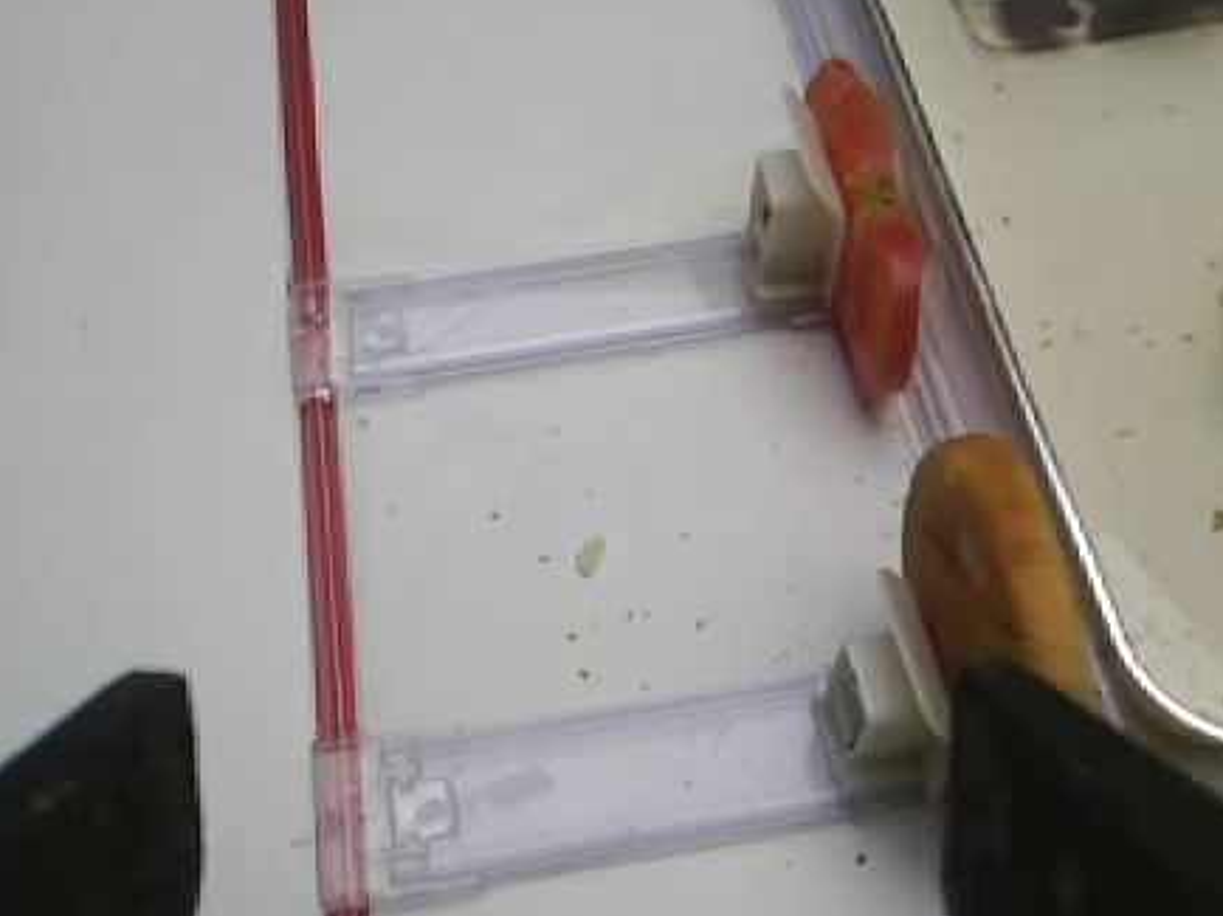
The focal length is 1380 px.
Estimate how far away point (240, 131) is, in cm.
44.3
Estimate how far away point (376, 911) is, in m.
0.318
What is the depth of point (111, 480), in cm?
38.0
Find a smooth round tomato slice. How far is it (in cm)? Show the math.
Location: (883, 255)
Endpoints: (867, 404), (887, 213)
Span in the image = √((887 - 867)² + (404 - 213)²) = 192 px
Physical span ≈ 4.9 cm
Depth = focal length · physical span / span in the image = 1380 · 4.9 / 192 = 35.2 cm
